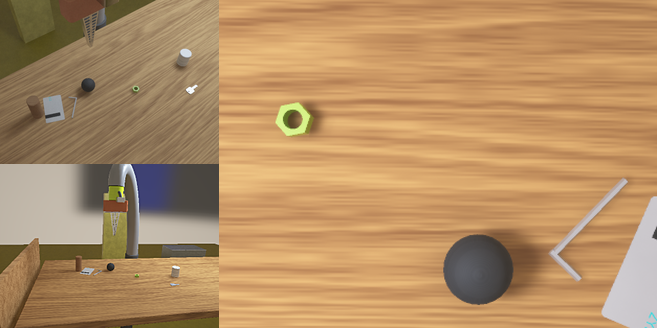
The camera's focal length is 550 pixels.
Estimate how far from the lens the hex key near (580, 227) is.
Roughly 34.8 centimeters.
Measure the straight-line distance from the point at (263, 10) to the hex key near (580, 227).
Best guess: 24.8 centimeters.
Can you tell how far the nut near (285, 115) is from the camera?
Roughly 35.1 centimeters.
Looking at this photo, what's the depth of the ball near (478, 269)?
31.1 centimeters, roughly.
